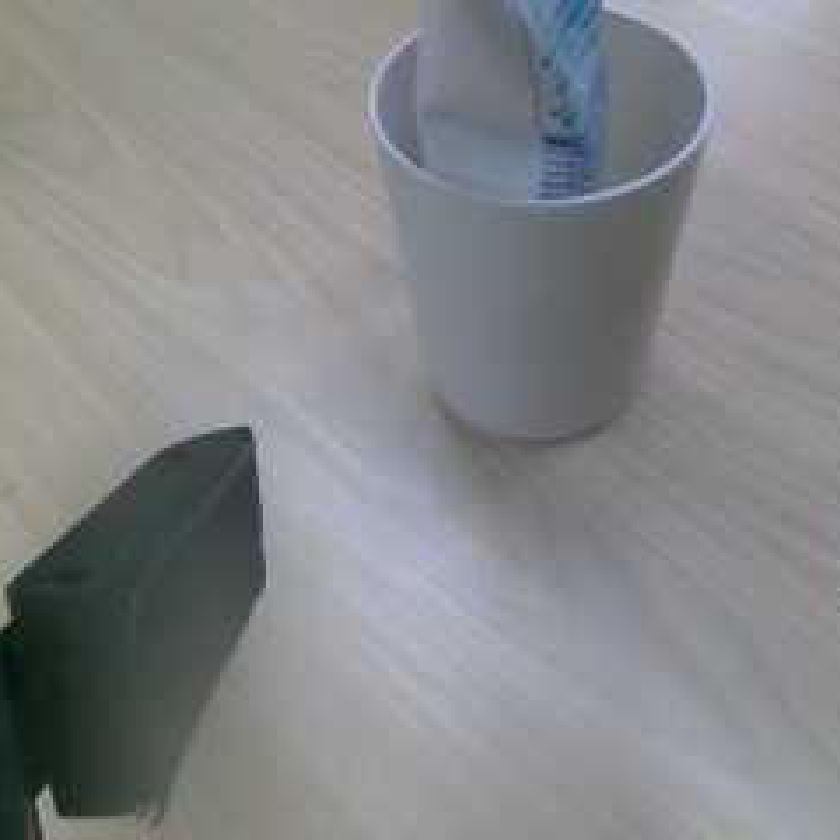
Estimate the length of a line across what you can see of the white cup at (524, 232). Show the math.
Physical span: about 6.6 cm
Opposite edges: (399, 248), (684, 213)
Span in pixels = sqrt((684 - 399)^2 + (248 - 213)^2) = 287 px
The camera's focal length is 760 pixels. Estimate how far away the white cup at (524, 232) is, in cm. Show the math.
Depth = focal length * physical span / span in pixels = 760 * 6.6 / 287 = 17.5 cm
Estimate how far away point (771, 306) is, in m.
0.258
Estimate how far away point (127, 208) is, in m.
0.301
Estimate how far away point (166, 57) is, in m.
0.362
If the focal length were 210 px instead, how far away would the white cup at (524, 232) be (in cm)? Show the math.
Depth = focal length * physical span / span in pixels = 210 * 6.6 / 287 = 4.8 cm
